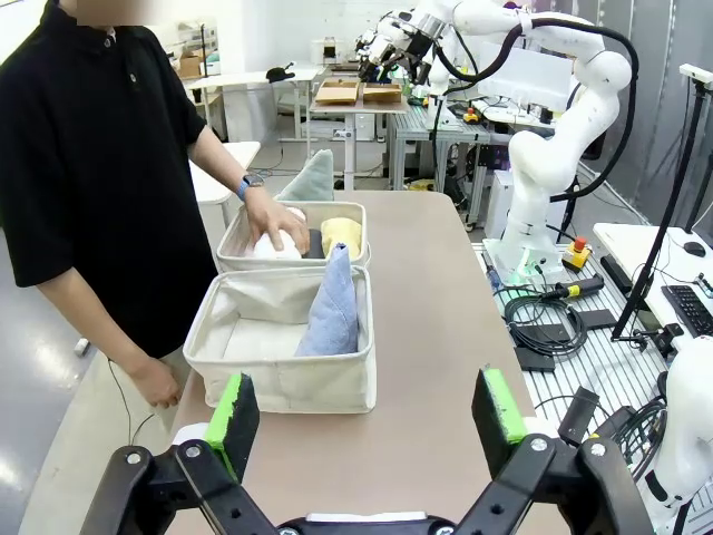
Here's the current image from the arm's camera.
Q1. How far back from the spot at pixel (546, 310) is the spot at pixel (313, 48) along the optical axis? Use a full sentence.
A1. The distance from the camera to the spot at pixel (313, 48) exceeds that to the spot at pixel (546, 310) by 275.1 cm.

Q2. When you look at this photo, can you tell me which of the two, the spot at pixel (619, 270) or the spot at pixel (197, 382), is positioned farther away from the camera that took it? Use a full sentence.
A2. Between the spot at pixel (197, 382) and the spot at pixel (619, 270), the one that lies farther from the camera is the spot at pixel (619, 270).

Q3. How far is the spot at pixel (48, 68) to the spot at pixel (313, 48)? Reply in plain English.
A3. Straight-line distance, the spot at pixel (48, 68) to the spot at pixel (313, 48): 394.3 cm.

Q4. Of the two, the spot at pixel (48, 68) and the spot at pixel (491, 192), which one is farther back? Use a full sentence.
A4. Of the spot at pixel (48, 68) and the spot at pixel (491, 192), the one with the larger depth is the spot at pixel (491, 192).

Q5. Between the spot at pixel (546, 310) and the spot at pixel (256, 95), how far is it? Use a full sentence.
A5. Taking depth into account, the spot at pixel (256, 95) and the spot at pixel (546, 310) are 387.2 cm apart.

